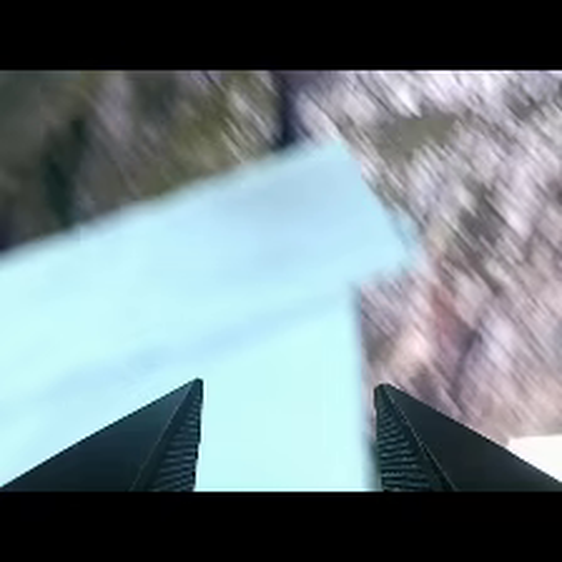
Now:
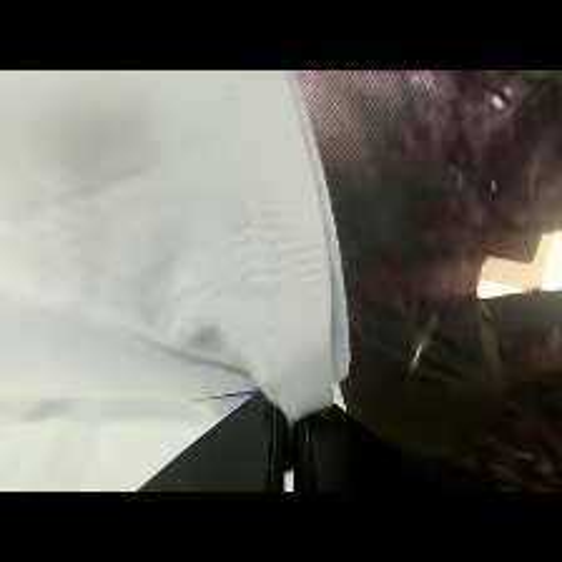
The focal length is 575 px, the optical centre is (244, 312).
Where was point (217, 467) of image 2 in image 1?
on the gripper
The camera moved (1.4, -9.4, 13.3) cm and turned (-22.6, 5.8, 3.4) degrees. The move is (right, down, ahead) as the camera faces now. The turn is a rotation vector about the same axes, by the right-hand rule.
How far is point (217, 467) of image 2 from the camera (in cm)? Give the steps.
In image 1: it moves with the camera, so can't triangulate
Depth by eye ≈ 10.8 cm
